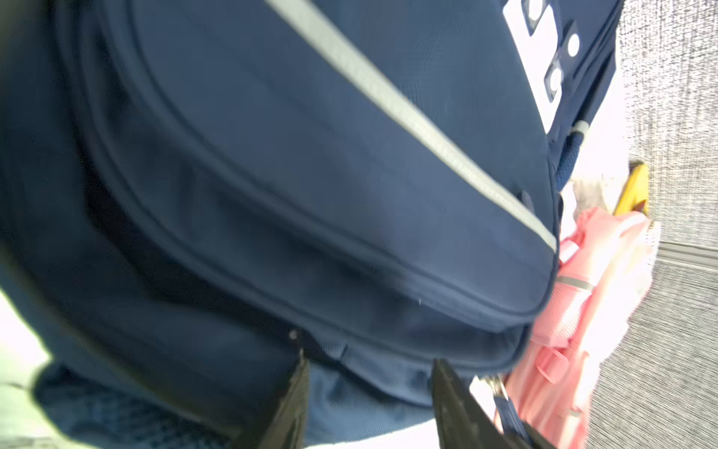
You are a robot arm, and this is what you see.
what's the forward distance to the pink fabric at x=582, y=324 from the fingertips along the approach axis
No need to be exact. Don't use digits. Sixteen centimetres.
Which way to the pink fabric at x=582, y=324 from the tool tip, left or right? Right.
